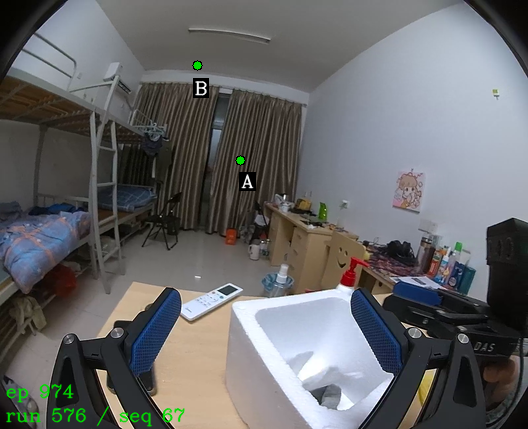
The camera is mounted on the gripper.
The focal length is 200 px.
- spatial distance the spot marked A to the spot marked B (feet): 6.9
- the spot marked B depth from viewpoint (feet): 8.6
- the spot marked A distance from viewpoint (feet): 11.0
